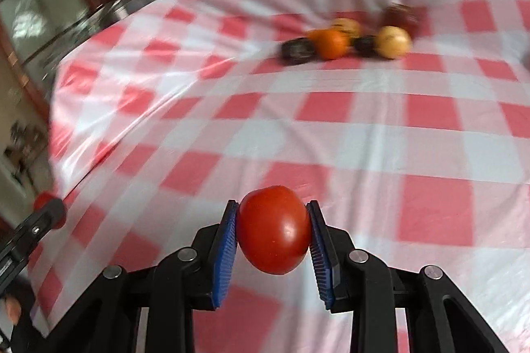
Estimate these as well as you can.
Suppose the red tomato at (x=274, y=226) is rotated so it points at the yellow fruit at (x=391, y=40). Does it then point left or right in the camera's view?
Answer:
right
Which side of the photo, bottom or top, should a crop start from so that the red tomato at (x=274, y=226) disappears before the yellow fruit at (x=391, y=40)?
Answer:
bottom
From the camera's view, is it untrue that the red tomato at (x=274, y=226) is not to the right of the yellow fruit at (x=391, y=40)?
Answer:
no
